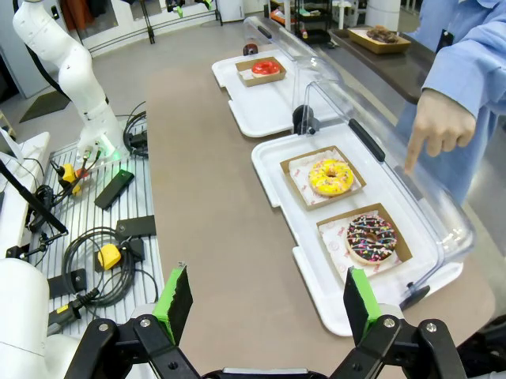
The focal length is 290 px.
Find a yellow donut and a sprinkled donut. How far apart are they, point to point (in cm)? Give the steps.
Yellow donut: at (330, 177), depth ≈ 60.4 cm
Sprinkled donut: at (371, 240), depth ≈ 47.9 cm
Difference in the image plane ≈ 12.8 cm
Depth difference = 60.4 - 47.9 = 12.5 cm
Total distance = sqrt(difference in the image plane^2 + depth difference^2) = sqrt(12.8^2 + 12.5^2) = 17.9 cm
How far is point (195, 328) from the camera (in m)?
0.446
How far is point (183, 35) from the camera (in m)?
3.462
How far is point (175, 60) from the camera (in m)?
2.954
